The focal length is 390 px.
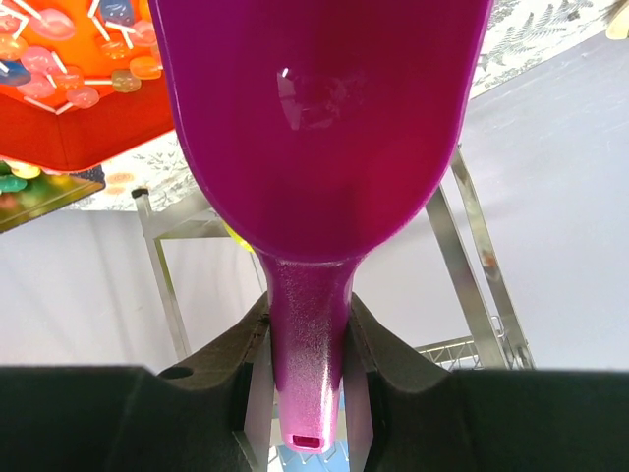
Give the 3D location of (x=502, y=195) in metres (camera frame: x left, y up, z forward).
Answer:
(-0.296, 0.071, 0.605)

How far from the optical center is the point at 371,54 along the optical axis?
6.9cm

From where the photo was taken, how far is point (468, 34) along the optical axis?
67mm

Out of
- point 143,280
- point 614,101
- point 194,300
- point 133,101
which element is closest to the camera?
point 133,101

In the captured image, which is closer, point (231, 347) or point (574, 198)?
point (231, 347)

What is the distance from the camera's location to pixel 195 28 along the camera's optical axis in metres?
0.068

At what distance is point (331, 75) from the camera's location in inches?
2.78

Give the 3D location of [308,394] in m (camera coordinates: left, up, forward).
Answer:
(0.002, -0.047, 0.118)

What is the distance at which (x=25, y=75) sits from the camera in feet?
0.883

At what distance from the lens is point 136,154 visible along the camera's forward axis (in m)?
0.448

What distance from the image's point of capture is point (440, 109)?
0.073 m

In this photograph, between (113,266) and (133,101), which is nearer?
(133,101)

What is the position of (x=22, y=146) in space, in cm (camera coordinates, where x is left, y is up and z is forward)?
(22.1, 7.1, 28.8)

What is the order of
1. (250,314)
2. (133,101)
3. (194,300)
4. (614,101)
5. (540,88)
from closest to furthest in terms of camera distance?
(250,314), (133,101), (614,101), (540,88), (194,300)

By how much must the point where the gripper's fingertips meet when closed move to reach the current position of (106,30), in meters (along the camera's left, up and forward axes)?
(0.140, 0.161, 0.110)

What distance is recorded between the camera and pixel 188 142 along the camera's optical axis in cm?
7.9

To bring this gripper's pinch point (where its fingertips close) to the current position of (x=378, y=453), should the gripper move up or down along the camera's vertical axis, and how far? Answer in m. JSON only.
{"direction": "down", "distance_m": 0.019}

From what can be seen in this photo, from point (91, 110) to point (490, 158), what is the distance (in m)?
0.553

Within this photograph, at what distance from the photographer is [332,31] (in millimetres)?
67

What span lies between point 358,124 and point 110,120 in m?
0.317

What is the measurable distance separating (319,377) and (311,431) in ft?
0.095

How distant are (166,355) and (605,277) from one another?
676mm

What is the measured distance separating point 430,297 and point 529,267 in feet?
0.575

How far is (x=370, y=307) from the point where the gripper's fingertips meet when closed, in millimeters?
637

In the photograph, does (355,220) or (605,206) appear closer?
(355,220)

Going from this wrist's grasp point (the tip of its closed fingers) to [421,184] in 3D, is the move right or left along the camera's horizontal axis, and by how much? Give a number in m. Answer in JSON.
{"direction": "right", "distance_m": 0.023}

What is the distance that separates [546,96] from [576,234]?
207 mm
